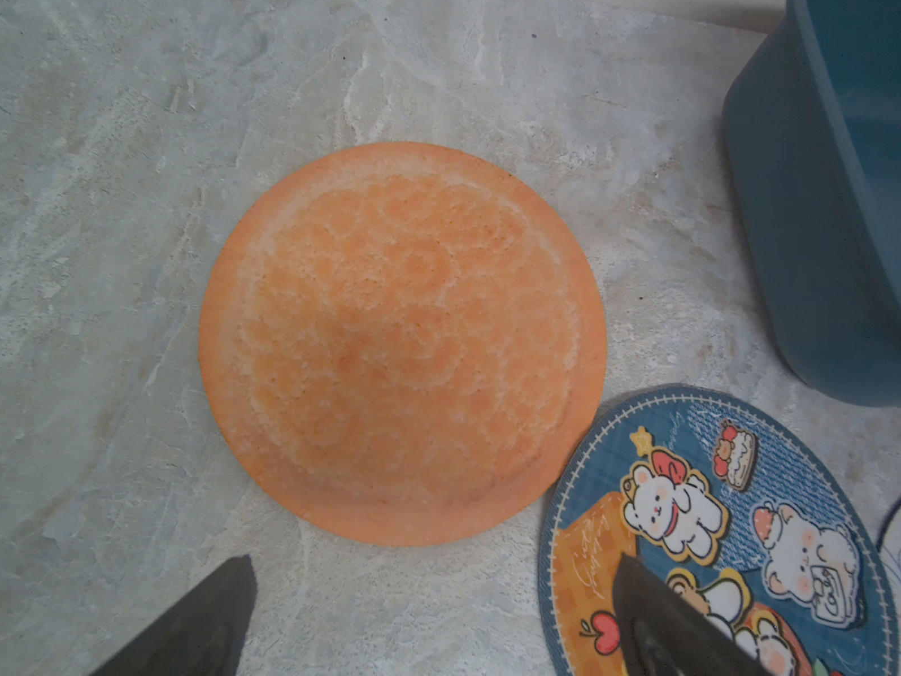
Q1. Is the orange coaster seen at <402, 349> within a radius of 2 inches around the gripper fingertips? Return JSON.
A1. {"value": false}

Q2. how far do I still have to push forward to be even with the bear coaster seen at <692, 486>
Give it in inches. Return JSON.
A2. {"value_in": 3.2}

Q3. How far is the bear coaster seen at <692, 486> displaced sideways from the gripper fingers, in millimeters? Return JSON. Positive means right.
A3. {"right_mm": 130}

